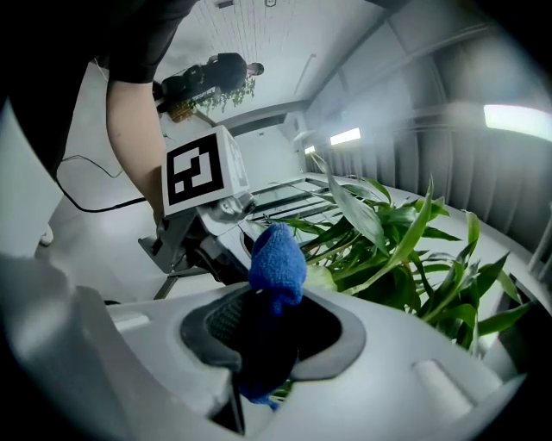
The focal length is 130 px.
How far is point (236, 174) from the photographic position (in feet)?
0.328

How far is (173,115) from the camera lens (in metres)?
1.621

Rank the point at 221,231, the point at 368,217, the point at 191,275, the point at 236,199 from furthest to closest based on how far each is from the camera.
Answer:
the point at 191,275, the point at 368,217, the point at 236,199, the point at 221,231

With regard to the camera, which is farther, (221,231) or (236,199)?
(236,199)

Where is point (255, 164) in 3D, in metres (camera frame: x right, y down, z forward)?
(-0.874, -2.278, 5.070)

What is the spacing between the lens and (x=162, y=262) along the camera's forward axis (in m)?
0.114

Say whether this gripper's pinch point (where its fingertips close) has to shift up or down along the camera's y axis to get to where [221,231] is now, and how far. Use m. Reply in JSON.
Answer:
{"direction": "up", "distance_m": 0.044}

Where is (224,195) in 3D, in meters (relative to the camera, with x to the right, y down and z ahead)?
(-0.036, -0.017, 0.086)

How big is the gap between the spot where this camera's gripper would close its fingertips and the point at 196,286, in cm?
123.7

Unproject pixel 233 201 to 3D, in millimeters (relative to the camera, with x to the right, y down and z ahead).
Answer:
(-42, -18, 121)

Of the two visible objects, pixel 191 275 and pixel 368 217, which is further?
pixel 191 275

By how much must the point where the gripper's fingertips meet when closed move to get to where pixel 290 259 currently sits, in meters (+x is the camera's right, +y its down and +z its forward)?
(0.016, -0.025, -0.017)

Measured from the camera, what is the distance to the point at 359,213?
158 mm

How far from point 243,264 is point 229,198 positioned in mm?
62

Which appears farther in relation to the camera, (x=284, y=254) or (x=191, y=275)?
(x=191, y=275)

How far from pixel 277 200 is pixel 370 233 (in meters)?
2.759

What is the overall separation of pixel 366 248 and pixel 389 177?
8.539 ft

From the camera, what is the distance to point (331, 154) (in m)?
3.643

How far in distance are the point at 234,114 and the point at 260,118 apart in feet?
2.720

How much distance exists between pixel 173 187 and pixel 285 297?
115 millimetres

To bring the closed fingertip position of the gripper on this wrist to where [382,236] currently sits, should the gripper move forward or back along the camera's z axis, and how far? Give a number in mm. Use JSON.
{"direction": "forward", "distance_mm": 64}

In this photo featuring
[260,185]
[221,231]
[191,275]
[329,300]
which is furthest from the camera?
[260,185]

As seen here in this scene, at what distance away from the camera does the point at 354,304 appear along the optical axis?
0.066 m

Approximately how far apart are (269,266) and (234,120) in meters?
4.888

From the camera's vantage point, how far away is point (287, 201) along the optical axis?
2.783 metres

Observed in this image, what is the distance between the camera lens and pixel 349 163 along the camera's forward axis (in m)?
2.960

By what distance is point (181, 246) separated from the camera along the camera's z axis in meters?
0.098
